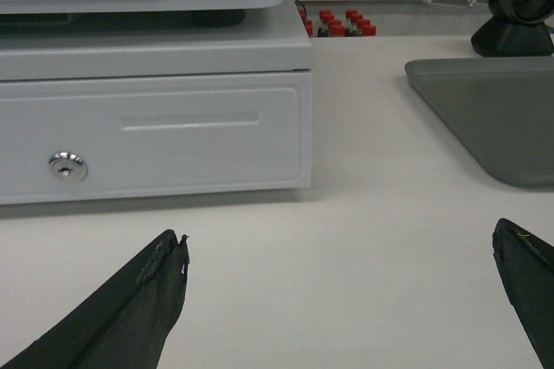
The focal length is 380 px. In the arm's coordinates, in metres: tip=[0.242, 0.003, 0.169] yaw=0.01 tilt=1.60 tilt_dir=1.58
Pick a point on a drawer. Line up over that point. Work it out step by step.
Drawer: pixel (153, 107)
Where the gripper would land: below the image
Error right in the image ≈ -0.090 m
Error up in the image ≈ 0.125 m
Image right, in the arm's axes = (cos(yaw), sin(yaw)) = (cos(0.01), sin(0.01)) = (1.000, 0.010)
Image up, in the arm's axes = (-sin(yaw), cos(yaw)) = (-0.010, 1.000)
Move = error right · image right + error up · image up = -0.090 · (1.000, 0.010) + 0.125 · (-0.010, 1.000) = (-0.091, 0.124) m
Target = tip + move = (0.242, 0.003) + (-0.091, 0.124) = (0.151, 0.127) m
Length of the move = √((-0.091)² + 0.124²) = 0.154 m
Lined up to begin with (within 0.02 m)? 0.154 ≥ 0.02, so no
